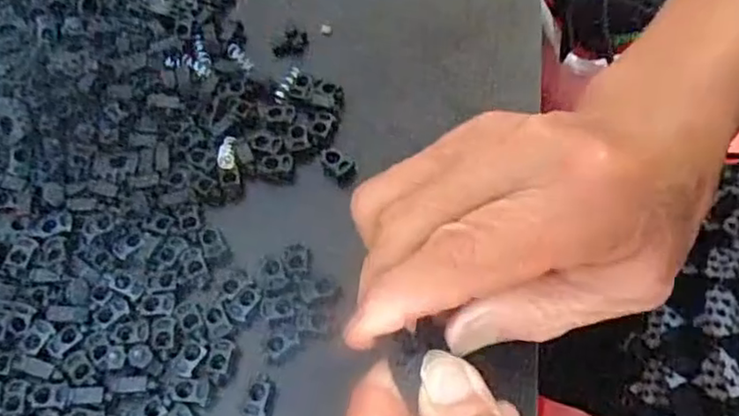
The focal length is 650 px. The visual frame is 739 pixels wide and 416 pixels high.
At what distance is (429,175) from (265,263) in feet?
0.315

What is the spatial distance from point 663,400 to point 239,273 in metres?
0.200

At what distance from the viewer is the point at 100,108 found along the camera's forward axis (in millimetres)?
295

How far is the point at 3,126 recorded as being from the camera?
284mm

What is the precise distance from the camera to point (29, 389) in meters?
0.244

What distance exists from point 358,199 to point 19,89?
18.7 centimetres

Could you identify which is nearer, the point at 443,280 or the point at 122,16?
the point at 443,280

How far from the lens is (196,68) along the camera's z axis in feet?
1.021

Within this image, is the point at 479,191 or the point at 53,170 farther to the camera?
the point at 53,170

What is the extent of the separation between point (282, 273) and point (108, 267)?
0.072 metres

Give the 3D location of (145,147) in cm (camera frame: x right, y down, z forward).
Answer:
(-10.0, -2.7, 29.1)

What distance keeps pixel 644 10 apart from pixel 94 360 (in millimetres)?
508

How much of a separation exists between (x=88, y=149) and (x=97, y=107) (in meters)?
0.021

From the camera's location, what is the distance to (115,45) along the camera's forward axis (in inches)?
12.09

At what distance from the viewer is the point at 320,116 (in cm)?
29.3

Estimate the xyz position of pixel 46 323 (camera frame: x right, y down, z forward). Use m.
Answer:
(-0.127, 0.046, 0.255)

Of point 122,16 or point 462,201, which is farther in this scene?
point 122,16

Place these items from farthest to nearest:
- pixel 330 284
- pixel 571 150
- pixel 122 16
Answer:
pixel 122 16 → pixel 330 284 → pixel 571 150

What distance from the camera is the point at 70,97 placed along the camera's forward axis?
0.295 meters

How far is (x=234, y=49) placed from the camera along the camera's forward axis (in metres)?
0.320

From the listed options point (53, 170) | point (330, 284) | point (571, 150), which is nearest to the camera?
point (571, 150)

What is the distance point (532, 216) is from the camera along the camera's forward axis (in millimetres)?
172

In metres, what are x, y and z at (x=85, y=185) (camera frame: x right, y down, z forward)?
(-0.123, -0.010, 0.281)
